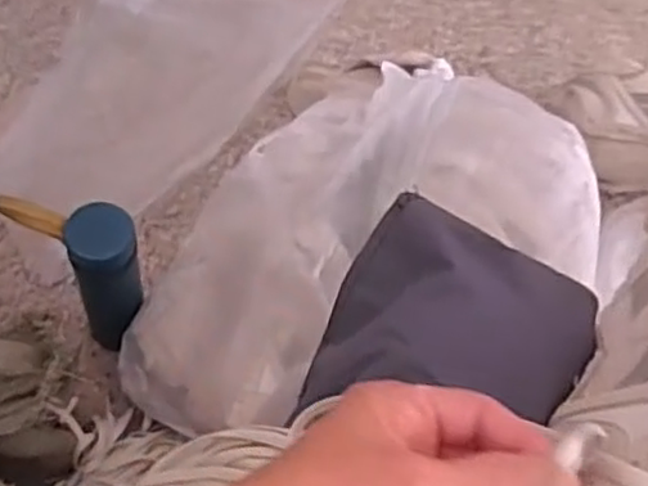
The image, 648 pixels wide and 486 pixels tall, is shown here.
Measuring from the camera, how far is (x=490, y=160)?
74.8cm

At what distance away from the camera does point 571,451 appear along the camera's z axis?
0.323 meters

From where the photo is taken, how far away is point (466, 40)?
1.148 meters

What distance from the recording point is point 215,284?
30.58 inches

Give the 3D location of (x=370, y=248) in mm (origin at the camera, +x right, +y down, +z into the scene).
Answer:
(23, 3, 460)

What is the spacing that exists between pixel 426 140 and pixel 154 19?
1.459 ft

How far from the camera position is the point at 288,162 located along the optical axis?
32.71 inches

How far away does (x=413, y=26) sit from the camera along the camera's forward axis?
3.799 ft

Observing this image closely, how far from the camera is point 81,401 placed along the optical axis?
84.1cm

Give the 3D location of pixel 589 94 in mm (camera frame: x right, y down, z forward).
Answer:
(295, -168, 1019)

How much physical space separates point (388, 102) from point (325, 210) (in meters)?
0.131

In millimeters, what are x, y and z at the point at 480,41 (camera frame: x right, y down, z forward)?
(197, -262, 1149)

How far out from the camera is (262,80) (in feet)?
3.523

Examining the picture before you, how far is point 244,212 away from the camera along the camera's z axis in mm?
791
